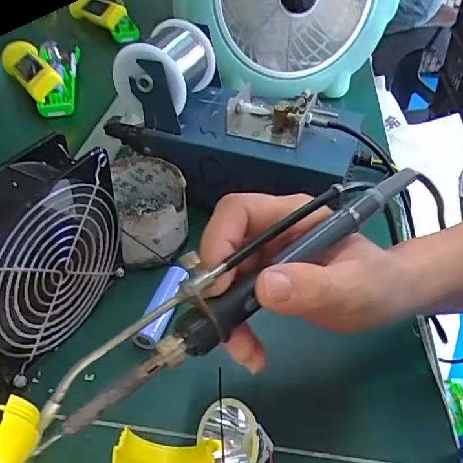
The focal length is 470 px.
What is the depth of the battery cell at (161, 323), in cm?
34.0
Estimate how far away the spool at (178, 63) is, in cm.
40.9
